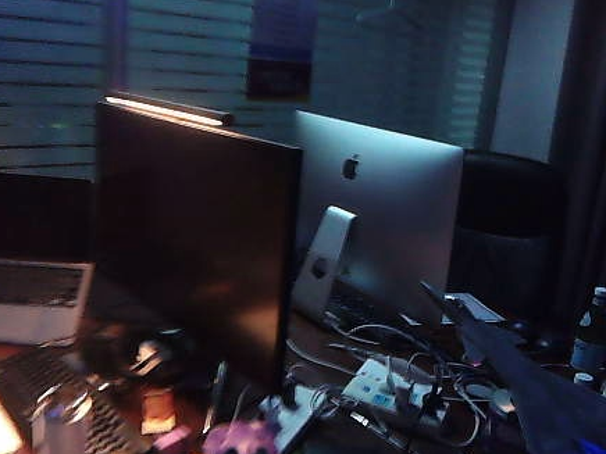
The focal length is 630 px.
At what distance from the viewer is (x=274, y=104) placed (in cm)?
230.5

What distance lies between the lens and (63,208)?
5.121 ft

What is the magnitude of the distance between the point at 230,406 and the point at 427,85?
2036 mm

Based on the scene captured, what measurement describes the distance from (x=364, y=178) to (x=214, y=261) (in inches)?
25.08

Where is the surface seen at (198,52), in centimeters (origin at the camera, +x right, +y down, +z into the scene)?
(-34.0, -56.8, 204.2)

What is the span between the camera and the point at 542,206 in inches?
87.91

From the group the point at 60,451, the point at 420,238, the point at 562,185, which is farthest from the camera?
the point at 562,185

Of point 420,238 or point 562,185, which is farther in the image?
point 562,185

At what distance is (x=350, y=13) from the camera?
2459 mm

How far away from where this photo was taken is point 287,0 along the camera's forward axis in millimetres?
2231

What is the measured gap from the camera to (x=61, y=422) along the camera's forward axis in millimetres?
876

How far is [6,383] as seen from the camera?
126.5cm

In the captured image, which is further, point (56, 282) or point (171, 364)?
point (56, 282)

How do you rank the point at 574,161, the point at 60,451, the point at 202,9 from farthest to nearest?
the point at 574,161 → the point at 202,9 → the point at 60,451

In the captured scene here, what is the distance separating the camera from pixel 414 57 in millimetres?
2778

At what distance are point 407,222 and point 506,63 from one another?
195.1 centimetres

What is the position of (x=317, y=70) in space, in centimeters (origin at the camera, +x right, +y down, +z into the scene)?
(5.6, -60.3, 241.1)

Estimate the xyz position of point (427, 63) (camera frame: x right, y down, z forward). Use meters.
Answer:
(0.562, -0.741, 2.844)

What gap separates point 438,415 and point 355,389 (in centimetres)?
17.4

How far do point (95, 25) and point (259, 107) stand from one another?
65.4cm

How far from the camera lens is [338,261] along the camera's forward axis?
1668 mm

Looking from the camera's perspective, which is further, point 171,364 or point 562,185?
point 562,185

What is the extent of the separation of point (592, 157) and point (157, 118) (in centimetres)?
228.6
